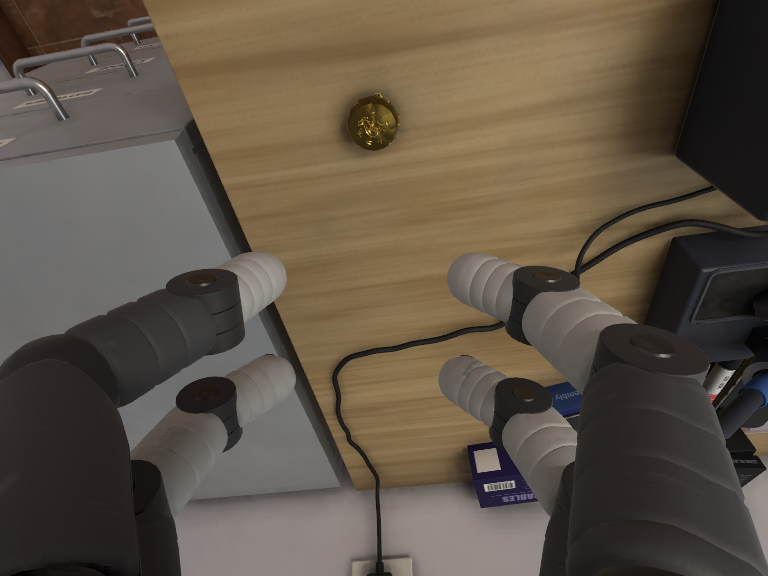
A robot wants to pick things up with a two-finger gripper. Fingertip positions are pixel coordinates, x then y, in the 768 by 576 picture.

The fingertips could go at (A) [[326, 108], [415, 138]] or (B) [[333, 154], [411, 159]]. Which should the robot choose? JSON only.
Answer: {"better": "A", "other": "slips"}

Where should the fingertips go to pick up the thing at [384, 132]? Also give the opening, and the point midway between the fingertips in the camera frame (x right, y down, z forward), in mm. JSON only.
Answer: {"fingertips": [[332, 118], [414, 120]], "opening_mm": 57, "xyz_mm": [-7, -116, 294]}

